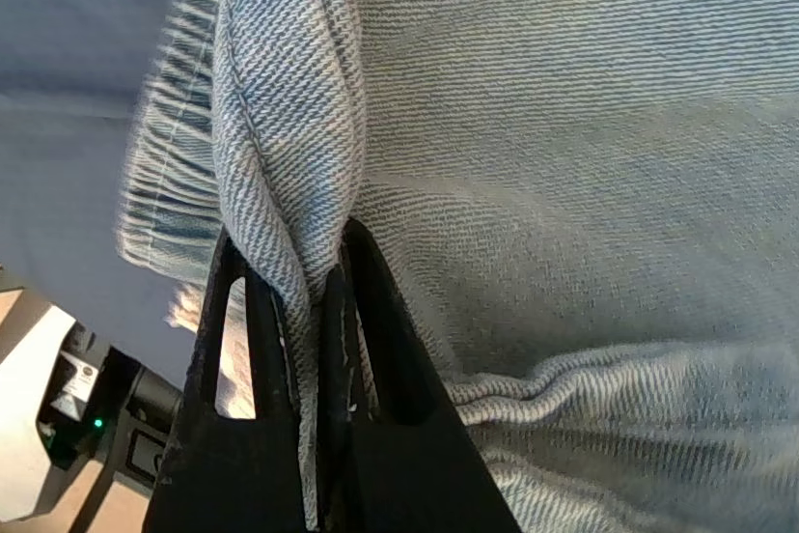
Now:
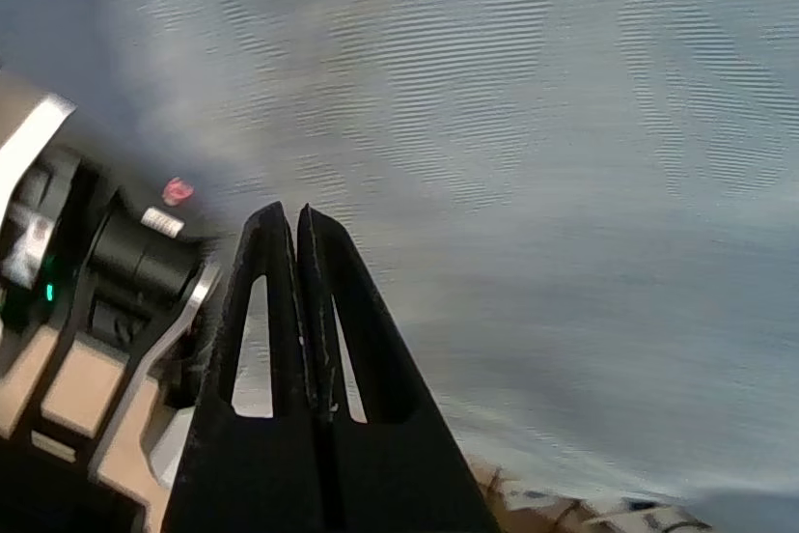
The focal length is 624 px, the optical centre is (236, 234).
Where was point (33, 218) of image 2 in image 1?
[80, 364]
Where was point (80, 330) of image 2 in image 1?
[120, 467]
